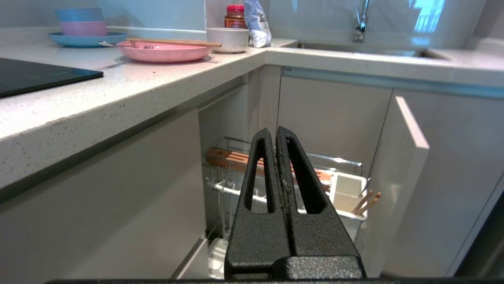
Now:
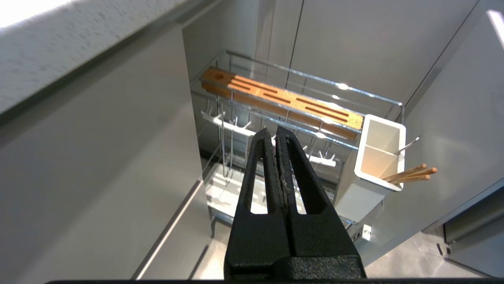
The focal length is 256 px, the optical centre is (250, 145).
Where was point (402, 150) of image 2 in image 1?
[362, 192]
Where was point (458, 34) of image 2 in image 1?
[387, 113]
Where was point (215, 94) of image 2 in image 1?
[216, 166]
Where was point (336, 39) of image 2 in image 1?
[306, 123]
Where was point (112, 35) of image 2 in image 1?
[165, 104]
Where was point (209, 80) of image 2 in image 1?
[212, 155]
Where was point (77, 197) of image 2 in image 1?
[125, 208]
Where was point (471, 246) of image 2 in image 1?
out of view
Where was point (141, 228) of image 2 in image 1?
[156, 263]
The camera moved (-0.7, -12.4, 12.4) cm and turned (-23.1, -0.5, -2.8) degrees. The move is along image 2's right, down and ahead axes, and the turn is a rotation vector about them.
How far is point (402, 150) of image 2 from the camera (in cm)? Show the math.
Match in image 1: (362, 192)
Lens distortion: small
Corrected for the turn = (362, 192) rotated by (23.1, 0.5, 2.8) degrees = (365, 93)
Shift in y = 93 - 150 = -57 px
Pixels from centre = 93 - 145 = -52 px
Depth = (focal length * move down - pixels from centre * move ahead) / shift = (256 * (-12.4) - (-52) * 12.4) / (-57) = (-3174.4 - (-644.8)) / (-57) = -2529.6 / (-57) = 44.4 cm
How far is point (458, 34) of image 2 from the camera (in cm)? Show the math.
Match in image 1: (387, 113)
Lens distortion: small
Corrected for the turn = (387, 113) rotated by (23.1, 0.5, 2.8) degrees = (414, 4)
Shift in x = 414 - 458 = -44 px
Pixels from centre = 414 - 250 = 164 px
Depth = (focal length * move right - pixels from centre * move ahead) / shift = (256 * (-0.7) - 164 * 12.4) / (-44) = (-179.2 - 2033.6) / (-44) = -2212.8 / (-44) = 50.3 cm
